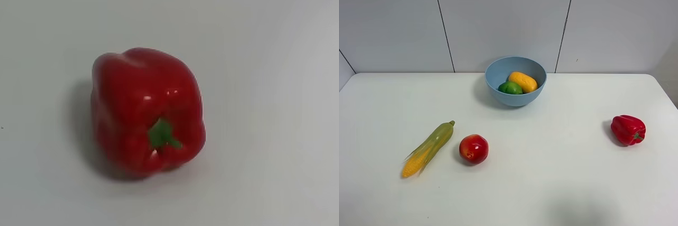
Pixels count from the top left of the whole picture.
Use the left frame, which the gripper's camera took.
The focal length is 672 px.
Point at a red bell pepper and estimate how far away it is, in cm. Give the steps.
Location: (149, 126)
Edge pixels: (139, 47), (155, 174)
Size in pixels = √((155 − 139)² + (174 − 47)²) = 128 px
Real size ≈ 9.1 cm
Depth = focal length × real size ÷ size in pixels = 672 × 9.1 ÷ 128 = 47.8 cm
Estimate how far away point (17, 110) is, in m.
0.505
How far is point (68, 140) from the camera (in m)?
0.486
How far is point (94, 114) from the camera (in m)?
0.465
